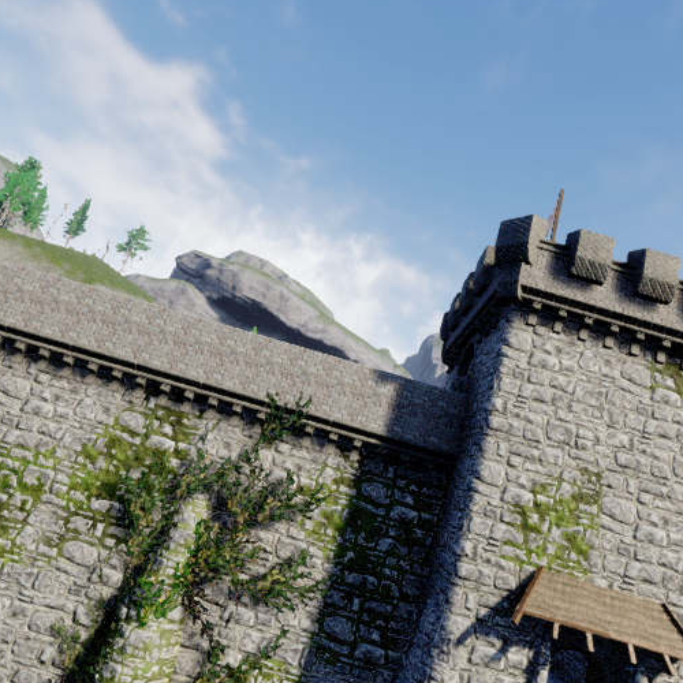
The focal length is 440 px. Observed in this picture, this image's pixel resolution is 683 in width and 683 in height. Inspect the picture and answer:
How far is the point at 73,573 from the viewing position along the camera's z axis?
53.7ft

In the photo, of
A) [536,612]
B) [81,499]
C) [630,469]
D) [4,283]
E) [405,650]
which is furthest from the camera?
[4,283]

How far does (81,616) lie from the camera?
15915 mm

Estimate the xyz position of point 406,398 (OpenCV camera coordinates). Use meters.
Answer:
(2.72, 2.39, 17.59)

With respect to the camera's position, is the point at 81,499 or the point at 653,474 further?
the point at 81,499

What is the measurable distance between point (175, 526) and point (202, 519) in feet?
3.16

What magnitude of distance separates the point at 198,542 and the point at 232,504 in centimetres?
177

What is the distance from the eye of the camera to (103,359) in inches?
722

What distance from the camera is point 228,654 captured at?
15414 millimetres

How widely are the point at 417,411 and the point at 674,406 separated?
9419 mm

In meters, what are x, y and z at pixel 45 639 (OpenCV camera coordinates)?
(-10.32, 10.58, 15.72)

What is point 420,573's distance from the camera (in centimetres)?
1605

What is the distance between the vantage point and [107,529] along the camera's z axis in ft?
55.0

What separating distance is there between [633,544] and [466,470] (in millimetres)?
5959

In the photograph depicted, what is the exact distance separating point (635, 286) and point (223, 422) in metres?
16.7

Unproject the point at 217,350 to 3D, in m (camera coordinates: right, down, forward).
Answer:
(-4.92, 0.45, 18.28)

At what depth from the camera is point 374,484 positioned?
17080mm

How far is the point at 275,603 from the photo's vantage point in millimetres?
15592

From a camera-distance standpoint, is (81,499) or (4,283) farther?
(4,283)

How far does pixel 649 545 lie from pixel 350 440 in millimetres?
11157

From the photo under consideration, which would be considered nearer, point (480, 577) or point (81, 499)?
point (480, 577)

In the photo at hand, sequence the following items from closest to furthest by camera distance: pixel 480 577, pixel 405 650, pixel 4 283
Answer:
pixel 480 577 → pixel 405 650 → pixel 4 283

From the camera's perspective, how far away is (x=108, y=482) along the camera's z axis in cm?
1729
